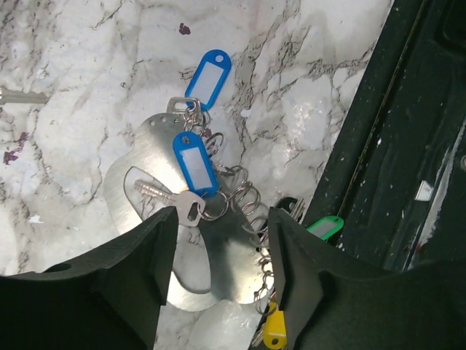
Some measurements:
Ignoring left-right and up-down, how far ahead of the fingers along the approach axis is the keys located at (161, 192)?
4.3 centimetres
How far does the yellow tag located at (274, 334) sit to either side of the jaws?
3.7 centimetres to the right
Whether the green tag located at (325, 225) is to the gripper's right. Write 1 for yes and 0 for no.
1
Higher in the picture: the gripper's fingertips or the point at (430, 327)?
the gripper's fingertips
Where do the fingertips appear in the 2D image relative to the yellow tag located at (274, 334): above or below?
above
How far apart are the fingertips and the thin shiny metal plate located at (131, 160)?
9.2 centimetres
